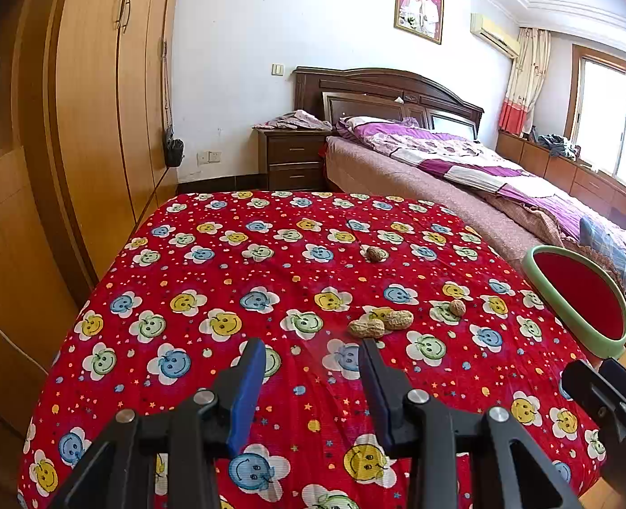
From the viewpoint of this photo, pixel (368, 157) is 140.0 centimeters away.
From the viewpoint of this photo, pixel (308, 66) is 173.1 centimeters away.
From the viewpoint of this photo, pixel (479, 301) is 26.4 centimeters away.
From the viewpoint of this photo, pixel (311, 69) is 173.4 centimeters away.
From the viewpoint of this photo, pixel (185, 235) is 36.0 centimeters away.
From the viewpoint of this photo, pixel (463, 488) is 10.8 centimeters away.
